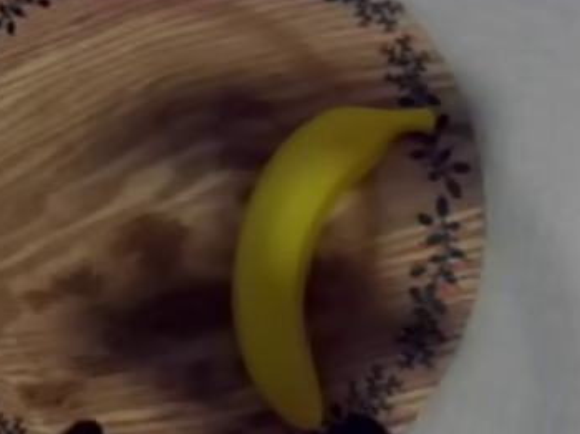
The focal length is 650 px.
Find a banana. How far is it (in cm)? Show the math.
Location: (330, 151)
Endpoints: (257, 387), (362, 108)
Size in the image = √((362 − 257)² + (387 − 108)²) = 298 px
Actual size ≈ 12.6 cm
Depth = focal length × actual size ÷ size in the image = 650 × 12.6 ÷ 298 = 27.5 cm
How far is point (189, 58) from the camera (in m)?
0.291
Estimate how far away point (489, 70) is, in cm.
27.4
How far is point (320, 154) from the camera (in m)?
0.255
